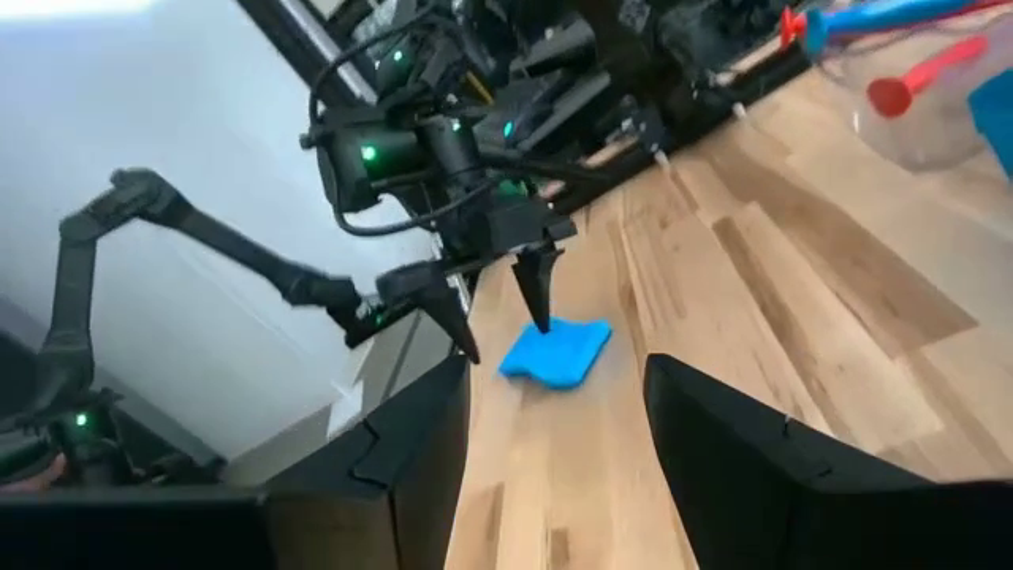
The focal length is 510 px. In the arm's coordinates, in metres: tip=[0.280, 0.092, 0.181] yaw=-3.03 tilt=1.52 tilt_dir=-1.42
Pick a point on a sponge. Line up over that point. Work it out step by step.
Sponge: at (557, 352)
Going straight down, the gripper lands: below the picture
Gap right in the picture ≈ -0.088 m
Gap up in the picture ≈ 0.297 m
Picture right, in the arm's axes = (cos(yaw), sin(yaw)) = (cos(-3.03), sin(-3.03)) = (-0.994, -0.111)
Picture up, in the arm's axes = (-sin(yaw), cos(yaw)) = (0.111, -0.994)
Move = gap right * picture right + gap up * picture up = -0.088 * (-0.994, -0.111) + 0.297 * (0.111, -0.994) = (0.120, -0.285) m
Target = tip + move = (0.280, 0.092) + (0.120, -0.285) = (0.400, -0.193) m
Length of the move = sqrt(0.120^2 + (-0.285)^2) = 0.309 m
Lined up before moving (within 0.02 m)? 0.309 >= 0.02, so no
